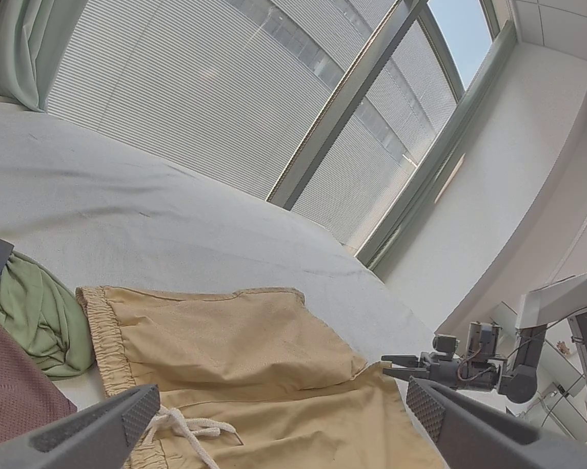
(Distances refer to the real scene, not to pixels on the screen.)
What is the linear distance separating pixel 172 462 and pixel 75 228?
1.211ft

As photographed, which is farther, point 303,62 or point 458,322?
point 458,322

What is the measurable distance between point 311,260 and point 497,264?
1.90 meters

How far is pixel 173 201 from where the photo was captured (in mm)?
686

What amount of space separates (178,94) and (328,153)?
35.70 inches

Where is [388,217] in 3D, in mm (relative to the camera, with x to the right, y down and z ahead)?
(787, -148, 2149)

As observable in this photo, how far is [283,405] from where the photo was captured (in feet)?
0.93

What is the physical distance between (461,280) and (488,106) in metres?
1.50

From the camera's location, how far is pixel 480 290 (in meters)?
1.99

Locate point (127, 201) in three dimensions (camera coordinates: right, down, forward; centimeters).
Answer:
(-36.6, -7.7, 52.4)

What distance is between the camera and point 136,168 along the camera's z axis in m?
0.74

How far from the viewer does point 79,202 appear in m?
0.40

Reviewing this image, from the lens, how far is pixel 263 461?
21.6 cm

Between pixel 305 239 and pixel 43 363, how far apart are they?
106.7 centimetres

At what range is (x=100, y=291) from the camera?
0.822 feet

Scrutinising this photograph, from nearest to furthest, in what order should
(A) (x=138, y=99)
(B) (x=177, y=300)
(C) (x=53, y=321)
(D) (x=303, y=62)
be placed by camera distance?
(C) (x=53, y=321) → (B) (x=177, y=300) → (A) (x=138, y=99) → (D) (x=303, y=62)

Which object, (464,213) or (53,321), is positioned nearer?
(53,321)

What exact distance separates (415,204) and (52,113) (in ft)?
7.80

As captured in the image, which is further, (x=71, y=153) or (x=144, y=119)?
(x=144, y=119)

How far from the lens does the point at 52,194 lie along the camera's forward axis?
36.4 centimetres

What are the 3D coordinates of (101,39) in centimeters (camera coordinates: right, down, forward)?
(-72.3, -77.5, 74.2)

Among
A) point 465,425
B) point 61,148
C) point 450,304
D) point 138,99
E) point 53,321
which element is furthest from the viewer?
point 450,304

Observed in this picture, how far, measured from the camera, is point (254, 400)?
272mm
